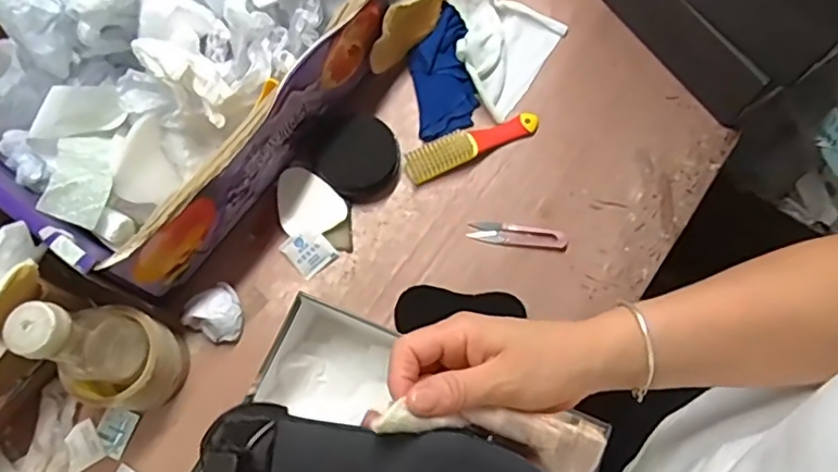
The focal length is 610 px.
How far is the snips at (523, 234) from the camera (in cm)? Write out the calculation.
Opposite edges: (467, 232), (567, 245)
True size ~ 10.8 cm
Size in the image = sqrt((567 - 467)**2 + (245 - 232)**2) = 101 px
Distance = focal length * true size / size in the image = 610 * 10.8 / 101 = 65.2 cm
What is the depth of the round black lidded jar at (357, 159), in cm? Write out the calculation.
Opposite edges: (390, 129), (335, 191)
True size ~ 9.1 cm
Size in the image = sqrt((390 - 335)**2 + (191 - 129)**2) = 83 px
Distance = focal length * true size / size in the image = 610 * 9.1 / 83 = 66.9 cm
